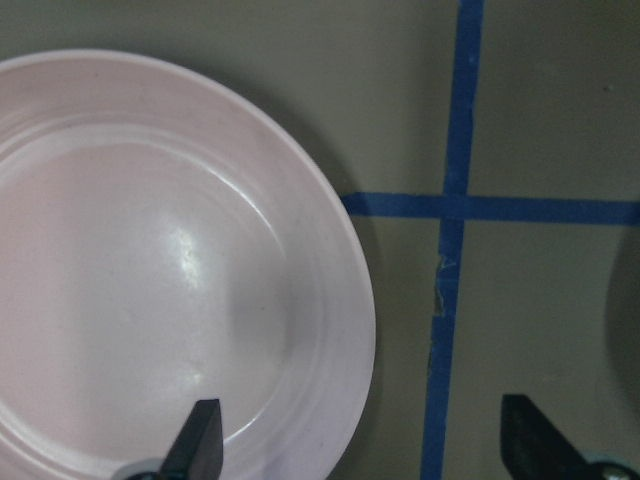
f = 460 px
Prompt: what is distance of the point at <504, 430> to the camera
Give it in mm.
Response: approx. 144 millimeters

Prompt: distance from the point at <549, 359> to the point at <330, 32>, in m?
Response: approx. 0.17 meters

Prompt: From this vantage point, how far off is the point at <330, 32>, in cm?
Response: approx. 18 centimeters

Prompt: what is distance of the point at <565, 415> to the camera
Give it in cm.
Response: approx. 21 centimeters

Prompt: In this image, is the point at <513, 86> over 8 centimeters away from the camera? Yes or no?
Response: yes

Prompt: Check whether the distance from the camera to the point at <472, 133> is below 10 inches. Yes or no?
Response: yes

